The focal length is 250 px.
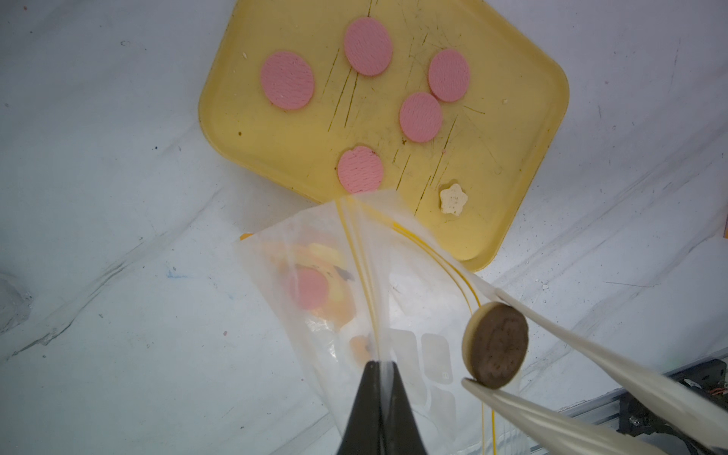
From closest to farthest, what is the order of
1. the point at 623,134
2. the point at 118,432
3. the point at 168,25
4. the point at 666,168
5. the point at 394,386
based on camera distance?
1. the point at 394,386
2. the point at 168,25
3. the point at 118,432
4. the point at 623,134
5. the point at 666,168

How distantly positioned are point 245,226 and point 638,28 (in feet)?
1.499

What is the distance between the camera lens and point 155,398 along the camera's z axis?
0.788 ft

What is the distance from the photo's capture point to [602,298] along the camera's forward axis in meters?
0.343

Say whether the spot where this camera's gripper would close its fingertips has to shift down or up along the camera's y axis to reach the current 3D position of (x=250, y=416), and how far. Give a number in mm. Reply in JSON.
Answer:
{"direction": "down", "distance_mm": 133}

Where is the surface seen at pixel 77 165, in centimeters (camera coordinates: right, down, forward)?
(-22.6, -4.4, 19.5)

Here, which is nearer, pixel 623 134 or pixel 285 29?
pixel 285 29

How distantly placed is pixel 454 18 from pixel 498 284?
0.264 meters

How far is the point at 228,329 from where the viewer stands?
0.797 ft

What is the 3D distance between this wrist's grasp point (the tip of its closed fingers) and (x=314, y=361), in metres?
0.177

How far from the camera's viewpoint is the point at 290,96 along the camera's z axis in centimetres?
21.3

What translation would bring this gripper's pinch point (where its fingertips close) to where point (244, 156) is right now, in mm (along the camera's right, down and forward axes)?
(-108, -107, 121)

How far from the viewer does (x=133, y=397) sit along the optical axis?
236 mm

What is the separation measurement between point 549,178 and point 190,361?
0.414 metres

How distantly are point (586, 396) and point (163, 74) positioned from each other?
610mm

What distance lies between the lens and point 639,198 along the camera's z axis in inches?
12.78

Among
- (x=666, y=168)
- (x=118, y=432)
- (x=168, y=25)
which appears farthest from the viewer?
(x=666, y=168)

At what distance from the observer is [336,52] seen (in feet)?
0.713

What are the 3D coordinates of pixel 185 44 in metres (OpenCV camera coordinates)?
(-0.143, -0.132, 0.196)

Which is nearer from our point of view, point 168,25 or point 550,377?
point 168,25

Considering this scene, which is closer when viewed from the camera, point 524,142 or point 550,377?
point 524,142

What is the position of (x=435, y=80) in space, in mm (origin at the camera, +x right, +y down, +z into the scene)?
(60, -128, 238)

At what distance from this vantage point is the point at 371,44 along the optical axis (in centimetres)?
22.0

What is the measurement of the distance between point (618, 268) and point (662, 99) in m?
0.199

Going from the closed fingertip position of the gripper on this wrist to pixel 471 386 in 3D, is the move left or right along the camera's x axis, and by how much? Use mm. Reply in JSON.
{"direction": "right", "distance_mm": 42}

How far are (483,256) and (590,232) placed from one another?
15.4cm

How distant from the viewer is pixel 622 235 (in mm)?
330
